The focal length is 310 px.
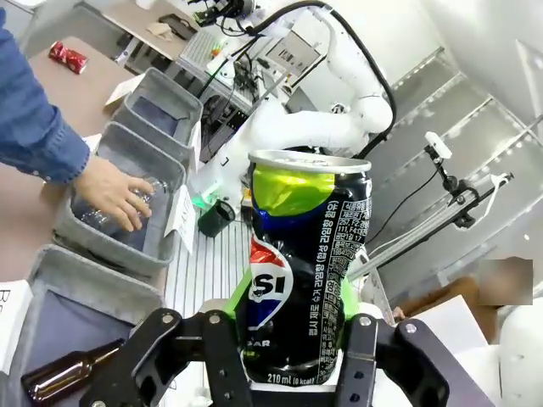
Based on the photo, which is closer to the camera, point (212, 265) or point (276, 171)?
point (276, 171)

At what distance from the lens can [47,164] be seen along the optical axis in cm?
34.9

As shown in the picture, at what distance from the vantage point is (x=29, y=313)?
13.75 inches

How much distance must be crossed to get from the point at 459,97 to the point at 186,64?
9.239ft

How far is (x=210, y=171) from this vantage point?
102.6cm

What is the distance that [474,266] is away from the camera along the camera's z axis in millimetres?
1983

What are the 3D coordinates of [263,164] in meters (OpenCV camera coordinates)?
(-0.003, -0.015, 0.107)

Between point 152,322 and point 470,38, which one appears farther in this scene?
point 470,38

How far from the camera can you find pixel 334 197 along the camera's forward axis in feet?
0.334

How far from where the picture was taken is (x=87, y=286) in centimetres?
43.9

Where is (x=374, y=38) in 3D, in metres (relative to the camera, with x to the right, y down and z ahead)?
(1.238, -2.038, 3.170)

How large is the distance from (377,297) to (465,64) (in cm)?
324.7

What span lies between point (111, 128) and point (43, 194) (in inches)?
8.30

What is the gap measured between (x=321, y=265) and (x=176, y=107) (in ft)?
3.188

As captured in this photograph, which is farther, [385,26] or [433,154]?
[385,26]

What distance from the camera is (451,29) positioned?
8.540 feet

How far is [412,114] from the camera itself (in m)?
3.193

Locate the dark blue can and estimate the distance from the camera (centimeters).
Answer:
[309, 246], 10.8 centimeters
